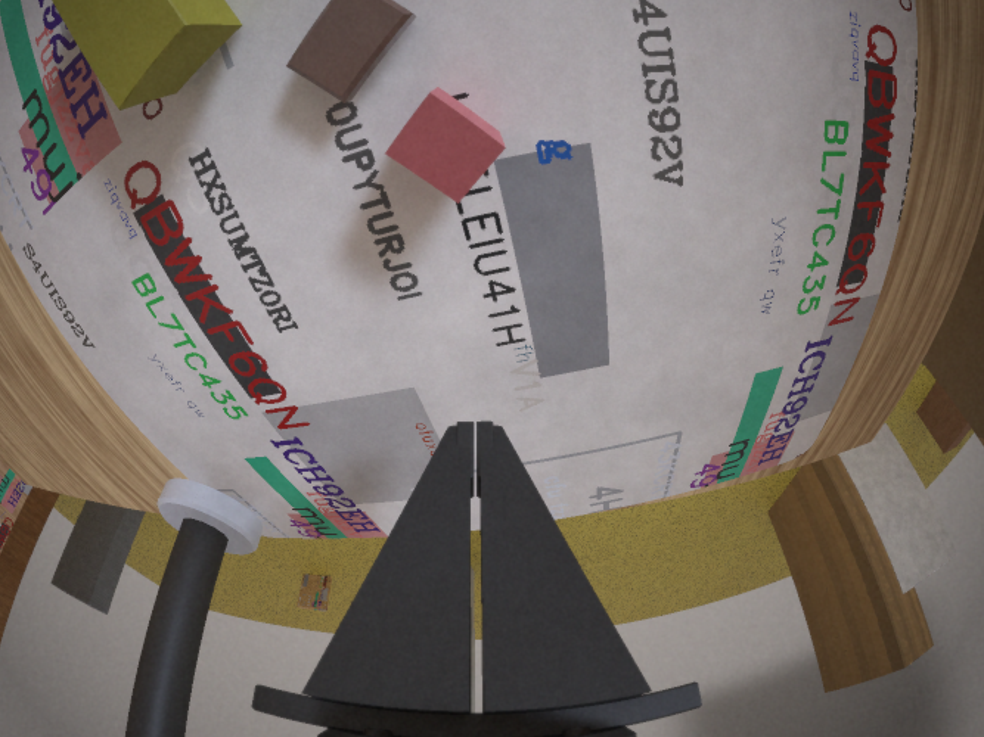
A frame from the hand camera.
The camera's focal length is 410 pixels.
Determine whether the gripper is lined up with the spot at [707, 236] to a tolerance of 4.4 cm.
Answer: no
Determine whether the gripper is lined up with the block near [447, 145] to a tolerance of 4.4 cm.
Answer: no
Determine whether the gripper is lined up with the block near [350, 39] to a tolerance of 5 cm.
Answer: no
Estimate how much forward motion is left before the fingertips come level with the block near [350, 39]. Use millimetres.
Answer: 32
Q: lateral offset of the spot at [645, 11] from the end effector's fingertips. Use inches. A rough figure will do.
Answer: 2 to the right
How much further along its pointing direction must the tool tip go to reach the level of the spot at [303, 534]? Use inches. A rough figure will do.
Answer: 2
